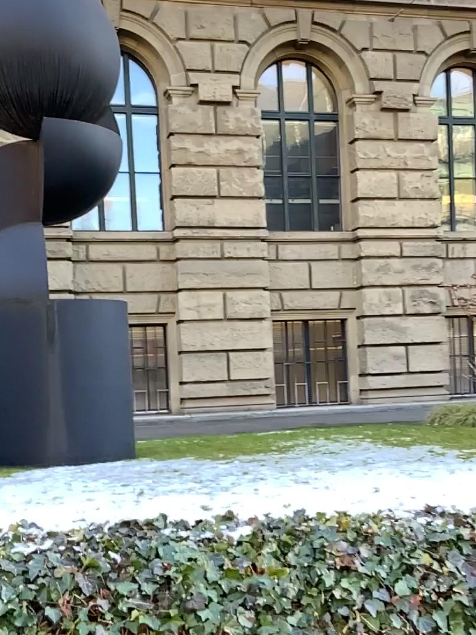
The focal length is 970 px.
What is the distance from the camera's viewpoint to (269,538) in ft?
9.03

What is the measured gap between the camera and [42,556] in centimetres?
266

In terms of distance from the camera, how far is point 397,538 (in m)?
2.83

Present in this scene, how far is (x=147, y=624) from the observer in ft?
7.92

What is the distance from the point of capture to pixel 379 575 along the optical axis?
2.63 m
